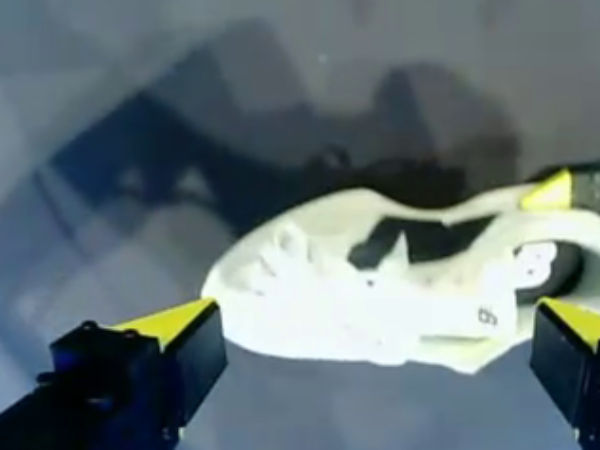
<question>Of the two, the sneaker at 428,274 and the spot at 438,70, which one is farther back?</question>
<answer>The spot at 438,70</answer>
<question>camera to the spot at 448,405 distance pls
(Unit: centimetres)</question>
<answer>Roughly 35.5 centimetres</answer>
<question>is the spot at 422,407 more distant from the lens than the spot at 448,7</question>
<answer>Yes</answer>
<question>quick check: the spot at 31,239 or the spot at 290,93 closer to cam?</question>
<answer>The spot at 290,93</answer>
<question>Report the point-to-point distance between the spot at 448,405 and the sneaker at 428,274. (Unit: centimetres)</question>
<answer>Roughly 19.1 centimetres</answer>
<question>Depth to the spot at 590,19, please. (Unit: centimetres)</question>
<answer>Roughly 25.1 centimetres</answer>
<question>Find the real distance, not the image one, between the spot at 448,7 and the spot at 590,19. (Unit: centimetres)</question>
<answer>Roughly 11.8 centimetres</answer>
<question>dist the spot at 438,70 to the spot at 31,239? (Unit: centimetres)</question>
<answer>Roughly 41.2 centimetres</answer>
